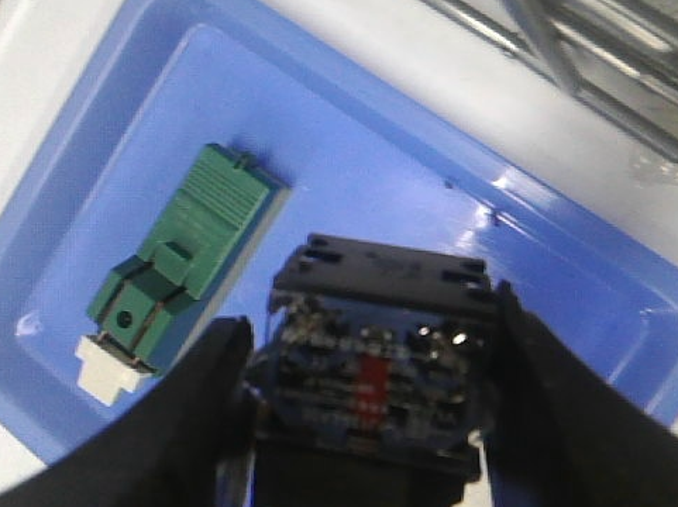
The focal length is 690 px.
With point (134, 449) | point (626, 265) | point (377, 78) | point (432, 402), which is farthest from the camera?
point (377, 78)

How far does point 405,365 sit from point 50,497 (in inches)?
2.15

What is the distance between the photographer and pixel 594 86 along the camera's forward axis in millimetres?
303

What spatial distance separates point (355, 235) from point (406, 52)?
0.317ft

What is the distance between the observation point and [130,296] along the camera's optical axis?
0.342 meters

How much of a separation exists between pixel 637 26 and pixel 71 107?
0.931 feet

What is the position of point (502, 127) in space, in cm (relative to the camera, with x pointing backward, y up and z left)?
(-33.1, 6.1, -8.0)

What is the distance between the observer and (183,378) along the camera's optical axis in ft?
0.323

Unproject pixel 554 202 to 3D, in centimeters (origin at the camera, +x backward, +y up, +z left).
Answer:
(-29.7, 2.2, -9.4)

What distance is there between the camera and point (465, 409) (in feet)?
0.358

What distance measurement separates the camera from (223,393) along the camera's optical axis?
0.334ft

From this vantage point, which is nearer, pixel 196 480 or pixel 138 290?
pixel 196 480

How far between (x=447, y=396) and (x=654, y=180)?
248mm

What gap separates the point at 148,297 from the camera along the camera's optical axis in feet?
1.113

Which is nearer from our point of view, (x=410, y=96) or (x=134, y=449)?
(x=134, y=449)

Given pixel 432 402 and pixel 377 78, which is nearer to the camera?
pixel 432 402

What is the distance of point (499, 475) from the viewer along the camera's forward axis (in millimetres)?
112

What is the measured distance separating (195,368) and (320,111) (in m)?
0.268

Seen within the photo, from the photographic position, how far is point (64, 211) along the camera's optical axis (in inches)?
15.40

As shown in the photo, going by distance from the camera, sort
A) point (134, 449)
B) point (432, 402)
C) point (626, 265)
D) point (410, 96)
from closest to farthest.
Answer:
point (134, 449) → point (432, 402) → point (626, 265) → point (410, 96)

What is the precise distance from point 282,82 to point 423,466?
0.921 feet

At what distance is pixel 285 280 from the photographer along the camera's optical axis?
0.113 metres

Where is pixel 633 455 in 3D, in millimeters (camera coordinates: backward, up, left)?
(-75, -22, -32)
